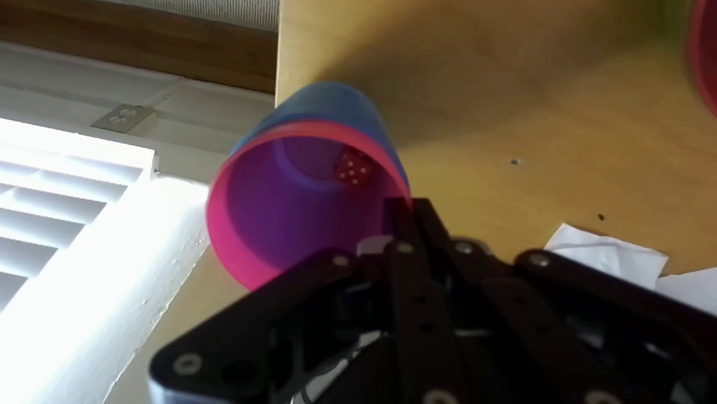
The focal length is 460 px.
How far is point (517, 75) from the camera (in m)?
0.23
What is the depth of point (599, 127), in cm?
23.4
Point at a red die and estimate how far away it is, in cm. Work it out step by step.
Location: (356, 165)
Opposite edges: (337, 160), (370, 176)
Span in pixels = sqrt((370 - 337)^2 + (176 - 160)^2) = 37 px
Physical span ≈ 2.0 cm
Depth = focal length * physical span / span in pixels = 460 * 2.0 / 37 = 24.9 cm
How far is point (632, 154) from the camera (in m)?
0.24
